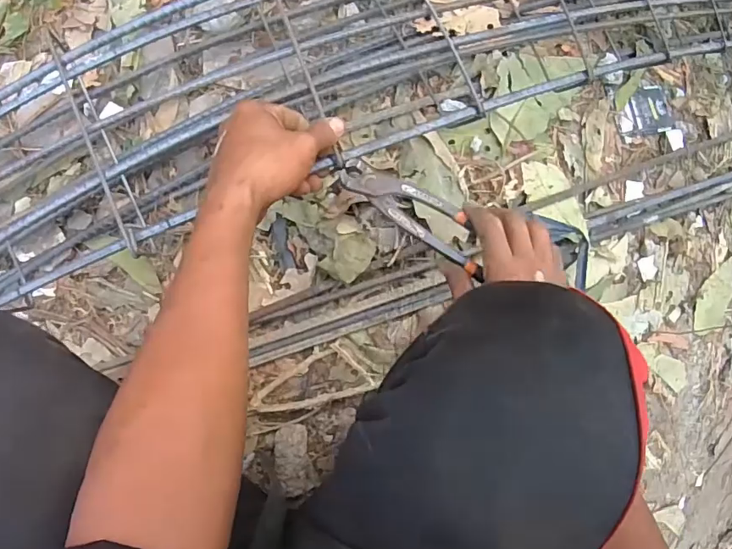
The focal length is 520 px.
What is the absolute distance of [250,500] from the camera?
0.377 metres

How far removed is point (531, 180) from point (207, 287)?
1.433 feet

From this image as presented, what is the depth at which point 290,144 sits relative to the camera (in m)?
0.370

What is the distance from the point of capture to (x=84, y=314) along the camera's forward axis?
20.14 inches

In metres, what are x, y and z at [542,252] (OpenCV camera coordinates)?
(0.146, -0.021, 0.410)

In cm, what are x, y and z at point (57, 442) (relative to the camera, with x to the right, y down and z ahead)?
(-15.5, 8.4, 22.2)

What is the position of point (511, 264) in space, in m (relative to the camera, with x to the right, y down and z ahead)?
(0.112, -0.010, 0.391)

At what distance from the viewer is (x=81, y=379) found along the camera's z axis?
10.08 inches

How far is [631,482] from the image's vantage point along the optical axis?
0.172 meters

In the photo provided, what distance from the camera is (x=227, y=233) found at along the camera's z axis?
1.045 ft

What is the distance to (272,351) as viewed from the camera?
554mm

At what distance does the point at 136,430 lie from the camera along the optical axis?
8.81 inches

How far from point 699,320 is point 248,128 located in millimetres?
710

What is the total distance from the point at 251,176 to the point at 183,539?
234mm

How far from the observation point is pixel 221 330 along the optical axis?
0.933ft
